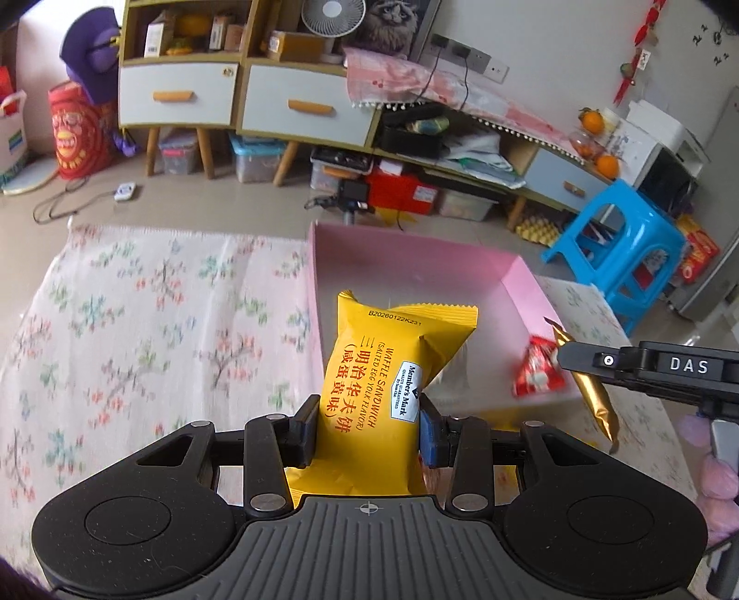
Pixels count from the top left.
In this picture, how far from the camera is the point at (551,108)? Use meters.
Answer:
1.059 m, roughly.
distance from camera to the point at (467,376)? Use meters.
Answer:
Roughly 0.303 m from the viewpoint.
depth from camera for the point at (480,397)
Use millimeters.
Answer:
That's 290 mm.
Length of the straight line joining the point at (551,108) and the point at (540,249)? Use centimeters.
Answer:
I get 60.3 cm.
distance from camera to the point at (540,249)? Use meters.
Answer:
It's roughly 1.264 m from the lens.
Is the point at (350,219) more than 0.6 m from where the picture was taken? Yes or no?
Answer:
Yes.
